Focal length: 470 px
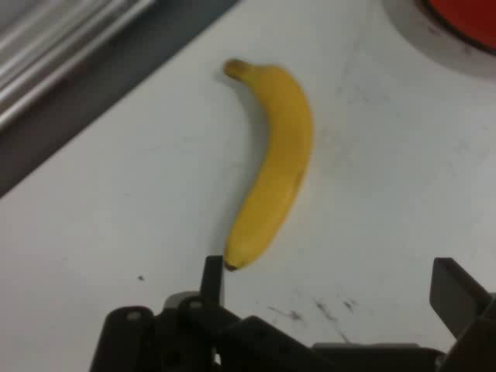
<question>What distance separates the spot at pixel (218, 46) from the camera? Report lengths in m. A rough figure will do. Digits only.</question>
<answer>0.44</answer>
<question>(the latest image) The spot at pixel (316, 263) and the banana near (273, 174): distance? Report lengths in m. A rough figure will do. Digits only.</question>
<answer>0.08</answer>
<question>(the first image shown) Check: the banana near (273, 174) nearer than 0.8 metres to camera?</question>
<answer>yes</answer>
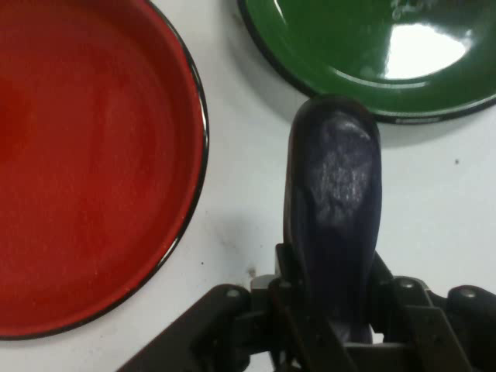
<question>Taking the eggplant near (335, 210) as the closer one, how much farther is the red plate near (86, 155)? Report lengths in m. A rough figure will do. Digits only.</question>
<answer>0.17</answer>
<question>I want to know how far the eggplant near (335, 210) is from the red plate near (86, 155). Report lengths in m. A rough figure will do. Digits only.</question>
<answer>0.22</answer>
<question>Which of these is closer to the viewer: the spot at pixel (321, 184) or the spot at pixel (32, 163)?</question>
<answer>spot at pixel (321, 184)</answer>
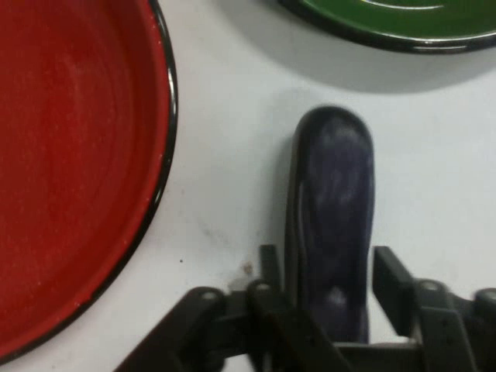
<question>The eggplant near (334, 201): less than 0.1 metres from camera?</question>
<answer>no</answer>
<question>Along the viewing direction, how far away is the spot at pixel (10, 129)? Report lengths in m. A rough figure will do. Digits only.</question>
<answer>0.24</answer>
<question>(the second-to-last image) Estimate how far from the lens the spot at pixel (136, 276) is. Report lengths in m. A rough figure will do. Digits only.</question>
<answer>0.29</answer>
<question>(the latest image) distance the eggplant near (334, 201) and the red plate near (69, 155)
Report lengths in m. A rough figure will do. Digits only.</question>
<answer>0.13</answer>
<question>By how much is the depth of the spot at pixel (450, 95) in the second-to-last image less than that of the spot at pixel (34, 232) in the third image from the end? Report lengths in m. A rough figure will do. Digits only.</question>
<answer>0.12</answer>
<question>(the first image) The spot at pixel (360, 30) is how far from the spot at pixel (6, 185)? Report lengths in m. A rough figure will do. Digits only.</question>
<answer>0.35</answer>
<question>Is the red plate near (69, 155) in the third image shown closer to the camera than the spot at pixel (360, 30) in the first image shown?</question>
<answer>yes</answer>
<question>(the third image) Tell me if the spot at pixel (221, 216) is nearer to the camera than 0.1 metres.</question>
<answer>no</answer>
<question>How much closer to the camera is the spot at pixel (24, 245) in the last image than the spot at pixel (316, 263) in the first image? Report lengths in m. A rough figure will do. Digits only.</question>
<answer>0.16</answer>
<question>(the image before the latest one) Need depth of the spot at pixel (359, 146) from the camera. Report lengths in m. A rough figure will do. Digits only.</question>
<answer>0.15</answer>
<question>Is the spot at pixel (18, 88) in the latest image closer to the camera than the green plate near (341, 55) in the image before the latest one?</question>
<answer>yes</answer>
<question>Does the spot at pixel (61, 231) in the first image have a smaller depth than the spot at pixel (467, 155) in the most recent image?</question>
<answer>no</answer>
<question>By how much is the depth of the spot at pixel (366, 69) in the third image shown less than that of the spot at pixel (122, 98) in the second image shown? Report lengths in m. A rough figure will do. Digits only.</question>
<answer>0.08</answer>
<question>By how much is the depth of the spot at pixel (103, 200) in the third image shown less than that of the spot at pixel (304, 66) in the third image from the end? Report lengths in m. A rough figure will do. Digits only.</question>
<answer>0.19</answer>
